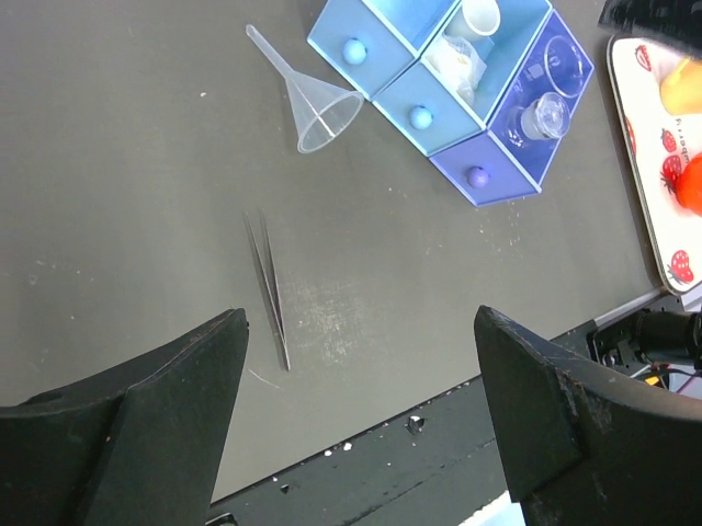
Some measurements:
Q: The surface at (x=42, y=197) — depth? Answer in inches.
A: 10.3 inches.
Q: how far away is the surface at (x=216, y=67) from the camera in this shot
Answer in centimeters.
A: 31.8 centimeters.
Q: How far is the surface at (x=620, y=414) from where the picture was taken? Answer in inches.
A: 2.5 inches.
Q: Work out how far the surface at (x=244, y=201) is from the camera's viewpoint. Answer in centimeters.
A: 32.1 centimeters.
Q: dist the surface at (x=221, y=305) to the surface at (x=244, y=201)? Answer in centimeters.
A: 7.9 centimeters.
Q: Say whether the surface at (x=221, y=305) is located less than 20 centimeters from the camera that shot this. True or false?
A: False.
